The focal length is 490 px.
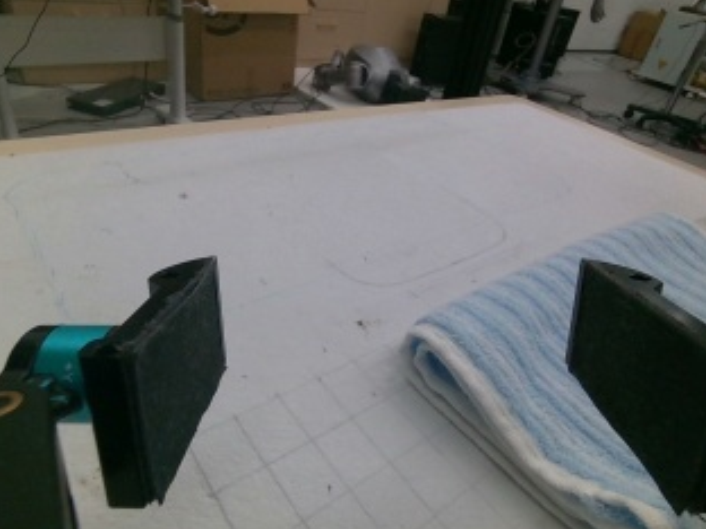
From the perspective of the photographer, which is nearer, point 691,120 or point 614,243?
point 614,243

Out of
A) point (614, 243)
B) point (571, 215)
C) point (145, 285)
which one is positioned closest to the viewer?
point (145, 285)

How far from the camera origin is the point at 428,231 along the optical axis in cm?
33.4

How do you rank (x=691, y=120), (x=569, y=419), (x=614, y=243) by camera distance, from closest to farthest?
(x=569, y=419) < (x=614, y=243) < (x=691, y=120)

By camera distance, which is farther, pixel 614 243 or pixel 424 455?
pixel 614 243

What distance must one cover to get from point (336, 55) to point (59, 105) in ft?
4.618

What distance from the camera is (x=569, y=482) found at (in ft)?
0.577

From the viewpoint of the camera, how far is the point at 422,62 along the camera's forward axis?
2878mm

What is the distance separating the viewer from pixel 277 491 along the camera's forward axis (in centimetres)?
16.7

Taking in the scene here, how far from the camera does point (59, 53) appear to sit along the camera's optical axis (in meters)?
1.626

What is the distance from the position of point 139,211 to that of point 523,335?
0.230 meters

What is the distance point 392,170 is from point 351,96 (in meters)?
2.304

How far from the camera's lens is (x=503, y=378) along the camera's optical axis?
20.3 centimetres

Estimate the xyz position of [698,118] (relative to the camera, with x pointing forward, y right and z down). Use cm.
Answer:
(321.7, 226.5, -95.9)

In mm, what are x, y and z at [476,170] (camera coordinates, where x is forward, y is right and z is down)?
(439, 110, -84)

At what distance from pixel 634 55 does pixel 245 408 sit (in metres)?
5.042

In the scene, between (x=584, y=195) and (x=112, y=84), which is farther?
(x=112, y=84)

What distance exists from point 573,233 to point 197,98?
2283 millimetres

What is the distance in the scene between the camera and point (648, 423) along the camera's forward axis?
0.077 meters

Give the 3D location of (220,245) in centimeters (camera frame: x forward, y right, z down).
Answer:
(28.1, -7.6, -1.1)

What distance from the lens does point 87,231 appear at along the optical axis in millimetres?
271

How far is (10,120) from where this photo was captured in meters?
1.561

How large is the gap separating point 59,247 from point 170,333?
0.220 m
